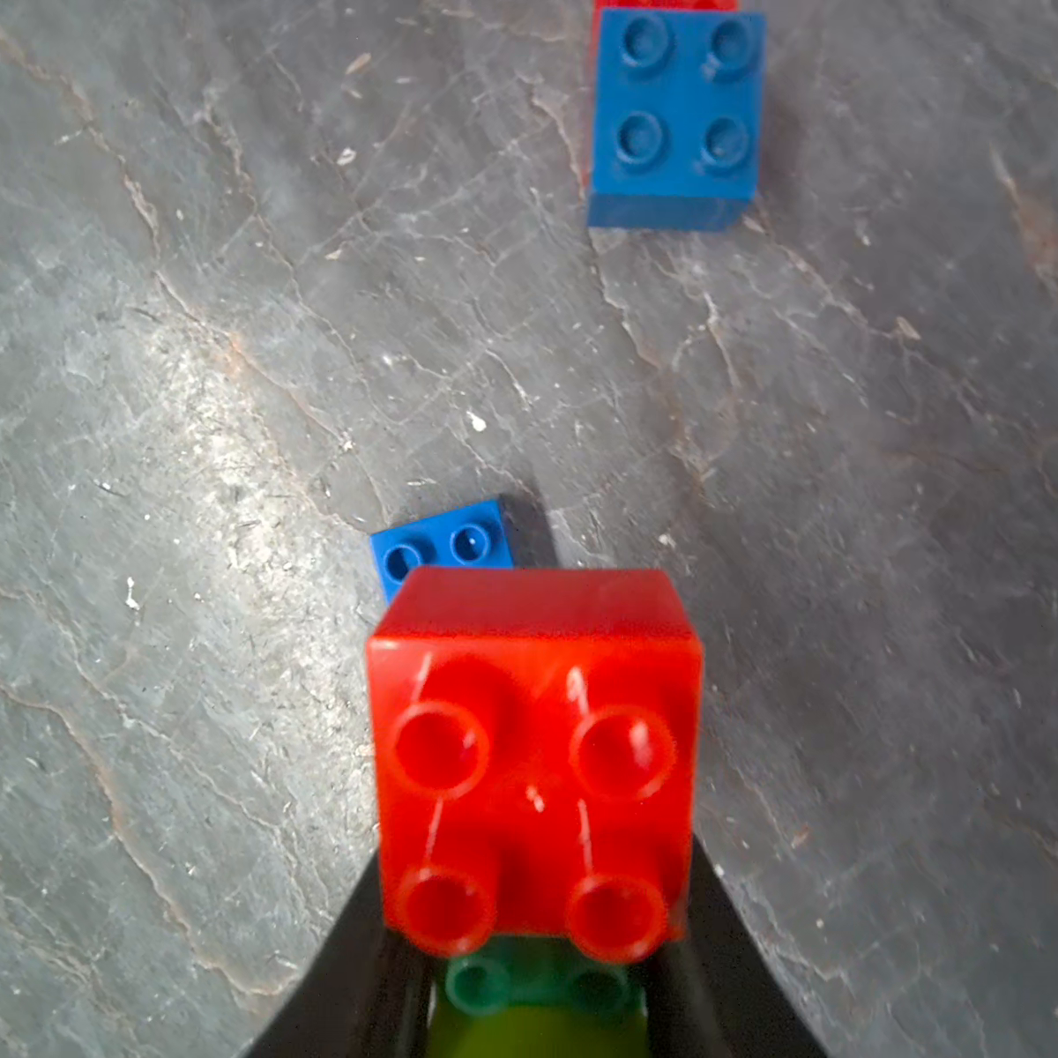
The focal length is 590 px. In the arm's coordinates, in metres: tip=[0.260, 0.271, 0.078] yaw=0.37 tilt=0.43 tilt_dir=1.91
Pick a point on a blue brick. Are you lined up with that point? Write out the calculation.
Blue brick: at (681, 63)
Going straight down, the gripper lands at: (534, 853)
Offset right in the picture: about 0.027 m
Offset up in the picture: about 0.131 m
Picture right, in the arm's axes = (cos(yaw), sin(yaw)) = (cos(0.37), sin(0.37)) = (0.932, 0.362)
Picture up, in the arm's axes = (-sin(yaw), cos(yaw)) = (-0.362, 0.932)
Move = offset right * picture right + offset up * picture up = 0.027 * (0.932, 0.362) + 0.131 * (-0.362, 0.932) = (-0.022, 0.132) m
Goal = tip + move = (0.260, 0.271) + (-0.022, 0.132) = (0.238, 0.403) m
Distance to move = sqrt((-0.022)^2 + 0.132^2) = 0.134 m
Lined up (within 0.02 m)? 0.134 >= 0.02, so no
